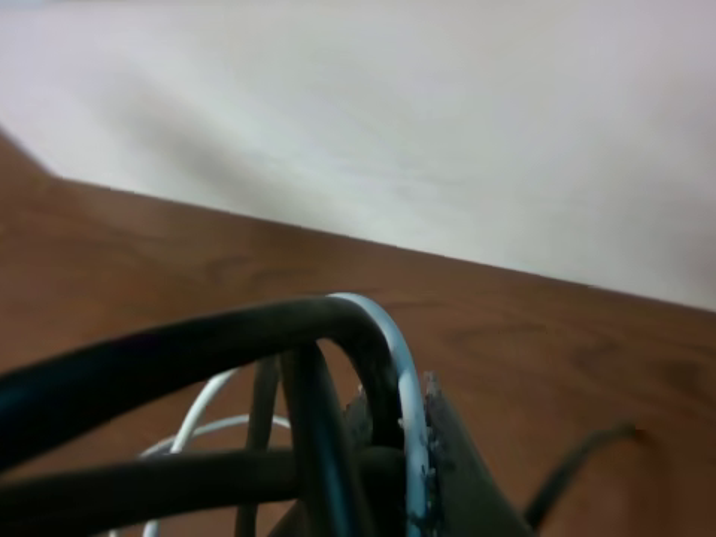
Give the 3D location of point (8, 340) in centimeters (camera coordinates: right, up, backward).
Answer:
(-55.3, -11.5, -80.4)

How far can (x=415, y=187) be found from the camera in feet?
1.764

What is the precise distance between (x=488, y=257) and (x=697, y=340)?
24.0 cm

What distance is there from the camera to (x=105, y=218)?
910mm

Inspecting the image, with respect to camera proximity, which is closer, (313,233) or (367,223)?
(367,223)

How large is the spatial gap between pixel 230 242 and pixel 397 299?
30.4 cm

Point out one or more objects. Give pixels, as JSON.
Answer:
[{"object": "black cable", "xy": [218, 351]}, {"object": "white cable", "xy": [396, 358]}]

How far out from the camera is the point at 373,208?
611 mm

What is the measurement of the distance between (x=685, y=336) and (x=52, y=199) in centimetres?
109.9

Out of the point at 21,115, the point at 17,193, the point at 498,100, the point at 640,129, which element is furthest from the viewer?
the point at 17,193

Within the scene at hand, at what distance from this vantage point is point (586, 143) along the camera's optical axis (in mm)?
388

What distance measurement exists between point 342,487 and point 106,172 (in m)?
0.970

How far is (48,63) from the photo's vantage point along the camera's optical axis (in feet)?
2.164

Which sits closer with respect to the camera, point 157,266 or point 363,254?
point 363,254

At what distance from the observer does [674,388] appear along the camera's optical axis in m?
0.460

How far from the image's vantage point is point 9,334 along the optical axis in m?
0.809

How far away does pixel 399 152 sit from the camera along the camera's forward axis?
502 millimetres

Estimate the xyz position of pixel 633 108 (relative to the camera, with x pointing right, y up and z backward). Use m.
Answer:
(0.205, 0.119, -0.344)
